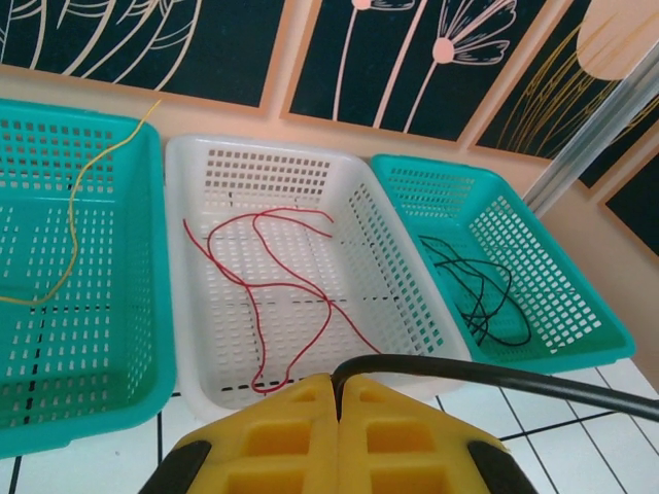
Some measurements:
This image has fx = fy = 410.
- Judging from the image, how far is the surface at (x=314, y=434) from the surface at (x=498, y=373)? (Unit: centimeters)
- 3.6 centimeters.
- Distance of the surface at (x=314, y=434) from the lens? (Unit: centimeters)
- 6.7 centimeters.
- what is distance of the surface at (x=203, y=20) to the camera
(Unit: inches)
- 18.1 inches.
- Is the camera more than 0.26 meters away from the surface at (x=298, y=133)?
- Yes.
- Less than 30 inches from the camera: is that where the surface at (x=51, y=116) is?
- Yes.
